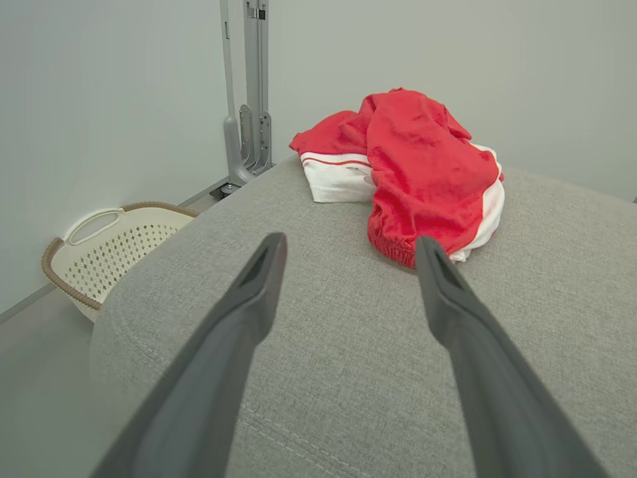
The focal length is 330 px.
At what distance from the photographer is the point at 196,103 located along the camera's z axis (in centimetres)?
68.5

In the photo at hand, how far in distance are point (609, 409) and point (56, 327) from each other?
0.666 m

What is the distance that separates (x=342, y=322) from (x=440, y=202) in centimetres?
14.0

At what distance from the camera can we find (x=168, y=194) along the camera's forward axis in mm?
704

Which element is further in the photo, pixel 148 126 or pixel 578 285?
pixel 148 126

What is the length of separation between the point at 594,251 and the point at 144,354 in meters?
0.390

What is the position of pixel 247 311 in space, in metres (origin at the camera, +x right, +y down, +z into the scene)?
(-0.017, 0.018, 0.081)

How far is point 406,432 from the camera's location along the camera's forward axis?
174 mm

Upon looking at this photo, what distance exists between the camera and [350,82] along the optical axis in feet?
2.111

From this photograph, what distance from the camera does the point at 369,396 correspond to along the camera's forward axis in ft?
0.619

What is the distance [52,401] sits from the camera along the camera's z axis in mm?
434

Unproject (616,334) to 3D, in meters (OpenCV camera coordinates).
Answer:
(0.215, 0.070, 0.214)

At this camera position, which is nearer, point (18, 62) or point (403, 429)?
point (403, 429)

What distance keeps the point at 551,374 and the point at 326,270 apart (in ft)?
0.548

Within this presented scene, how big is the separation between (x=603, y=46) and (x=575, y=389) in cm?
61.1

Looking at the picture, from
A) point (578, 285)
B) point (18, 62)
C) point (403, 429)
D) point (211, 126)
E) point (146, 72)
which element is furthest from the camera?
point (211, 126)

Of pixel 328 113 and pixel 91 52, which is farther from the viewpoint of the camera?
pixel 328 113

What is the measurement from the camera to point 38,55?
1.387ft

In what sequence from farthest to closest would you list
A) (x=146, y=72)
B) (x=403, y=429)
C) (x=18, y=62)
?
(x=146, y=72), (x=18, y=62), (x=403, y=429)

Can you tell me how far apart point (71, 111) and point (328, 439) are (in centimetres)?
56.6

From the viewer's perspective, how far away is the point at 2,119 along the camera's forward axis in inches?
16.13

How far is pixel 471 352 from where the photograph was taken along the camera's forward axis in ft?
0.236

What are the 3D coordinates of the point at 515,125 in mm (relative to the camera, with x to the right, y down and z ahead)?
(383, -222, 593)
